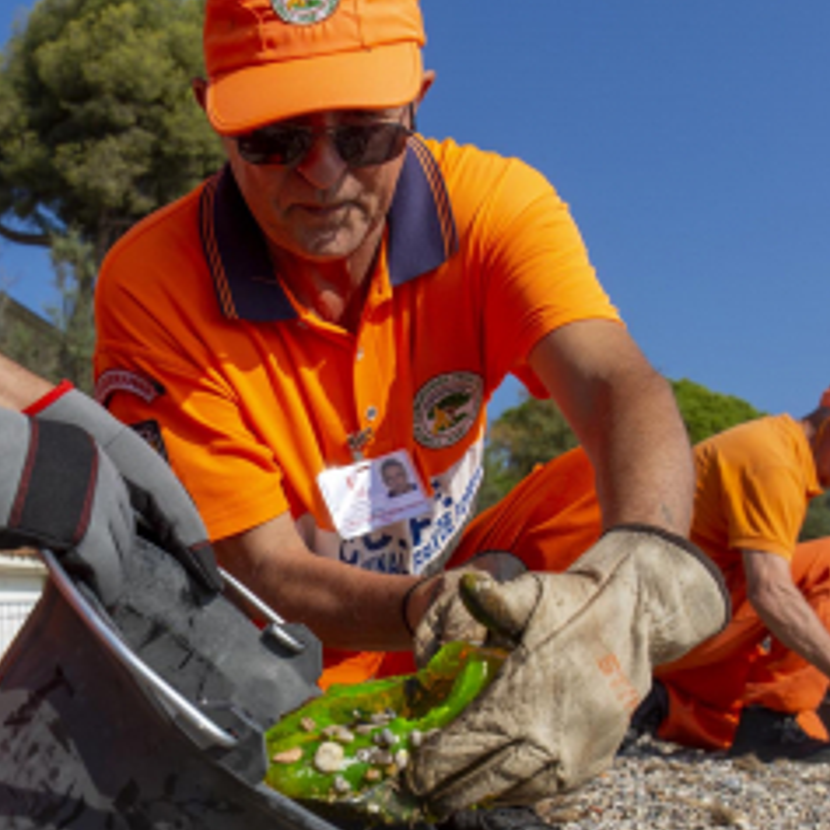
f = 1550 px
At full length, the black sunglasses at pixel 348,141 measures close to 0.143 m.
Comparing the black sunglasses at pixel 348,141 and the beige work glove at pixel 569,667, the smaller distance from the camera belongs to the beige work glove.
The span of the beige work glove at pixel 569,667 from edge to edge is 0.125 m.
